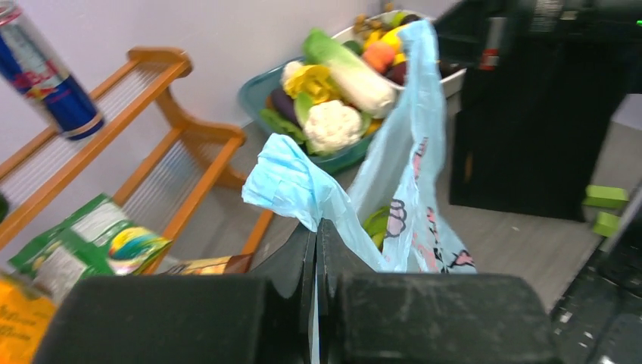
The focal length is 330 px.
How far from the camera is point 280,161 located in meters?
0.126

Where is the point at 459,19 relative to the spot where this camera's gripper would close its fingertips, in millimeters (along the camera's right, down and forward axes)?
(142, -182, 176)

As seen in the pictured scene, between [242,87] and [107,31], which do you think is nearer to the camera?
[107,31]

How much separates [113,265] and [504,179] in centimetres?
57.2

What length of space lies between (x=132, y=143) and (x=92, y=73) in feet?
0.518

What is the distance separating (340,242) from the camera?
0.354 ft

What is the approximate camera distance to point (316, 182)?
0.128 meters

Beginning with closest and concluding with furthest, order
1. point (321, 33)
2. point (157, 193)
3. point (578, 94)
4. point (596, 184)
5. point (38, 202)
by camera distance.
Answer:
point (38, 202)
point (578, 94)
point (596, 184)
point (157, 193)
point (321, 33)

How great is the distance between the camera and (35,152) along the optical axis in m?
0.372

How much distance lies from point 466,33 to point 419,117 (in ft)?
0.329

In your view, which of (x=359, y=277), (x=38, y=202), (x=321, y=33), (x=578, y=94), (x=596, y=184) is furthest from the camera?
(x=321, y=33)

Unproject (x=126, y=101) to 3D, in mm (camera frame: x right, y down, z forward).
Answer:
(-255, -106, 426)

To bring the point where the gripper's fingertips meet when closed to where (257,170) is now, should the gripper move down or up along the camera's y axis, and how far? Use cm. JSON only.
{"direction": "up", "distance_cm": 2.3}

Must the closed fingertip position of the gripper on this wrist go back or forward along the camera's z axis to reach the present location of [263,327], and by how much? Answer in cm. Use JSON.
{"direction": "back", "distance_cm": 11.3}

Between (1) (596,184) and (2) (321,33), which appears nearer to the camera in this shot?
(1) (596,184)

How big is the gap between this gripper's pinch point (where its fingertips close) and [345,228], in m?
0.015

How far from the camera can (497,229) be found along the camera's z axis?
0.538 meters

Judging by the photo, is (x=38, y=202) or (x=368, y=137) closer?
(x=38, y=202)

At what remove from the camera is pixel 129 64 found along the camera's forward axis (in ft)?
1.558

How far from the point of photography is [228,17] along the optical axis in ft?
2.271

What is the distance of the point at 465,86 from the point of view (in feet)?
1.687

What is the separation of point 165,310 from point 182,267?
504 mm

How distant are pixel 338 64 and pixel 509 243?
45.7 centimetres

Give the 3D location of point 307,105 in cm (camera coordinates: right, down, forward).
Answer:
(-2.6, -15.0, 63.7)

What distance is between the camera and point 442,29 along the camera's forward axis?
13.36 inches

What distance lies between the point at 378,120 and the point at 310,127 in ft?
0.468

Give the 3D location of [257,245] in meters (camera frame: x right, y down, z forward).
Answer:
(-0.110, 0.107, 0.563)
